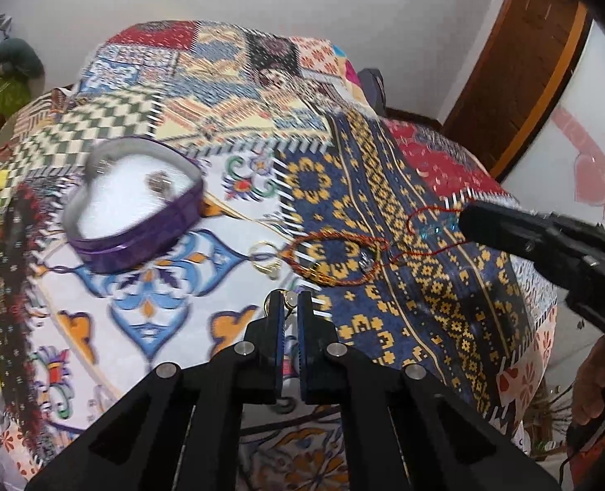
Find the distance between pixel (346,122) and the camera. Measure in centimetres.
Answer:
~25.1 centimetres
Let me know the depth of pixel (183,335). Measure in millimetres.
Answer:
~119 millimetres
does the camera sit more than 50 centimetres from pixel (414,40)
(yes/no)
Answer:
yes
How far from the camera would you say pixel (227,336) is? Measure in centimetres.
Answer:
~12.9 centimetres
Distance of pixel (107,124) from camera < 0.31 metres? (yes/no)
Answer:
yes
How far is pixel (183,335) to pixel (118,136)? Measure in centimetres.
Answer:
~19.9 centimetres
